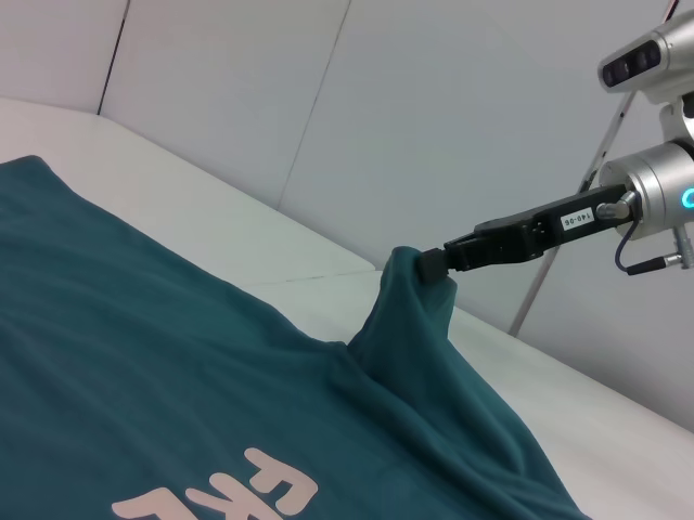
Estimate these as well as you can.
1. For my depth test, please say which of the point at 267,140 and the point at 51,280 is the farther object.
the point at 267,140
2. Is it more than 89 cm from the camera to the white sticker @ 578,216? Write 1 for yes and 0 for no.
0
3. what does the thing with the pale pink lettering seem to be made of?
soft fabric
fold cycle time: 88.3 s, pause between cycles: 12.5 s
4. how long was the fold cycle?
the fold cycle took 88.3 s.
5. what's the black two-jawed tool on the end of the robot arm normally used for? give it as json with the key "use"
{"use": "gripping and holding objects"}
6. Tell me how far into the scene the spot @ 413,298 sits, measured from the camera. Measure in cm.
47.6 cm
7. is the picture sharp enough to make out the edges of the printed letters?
yes, the letter edges look fairly crisp and clear.
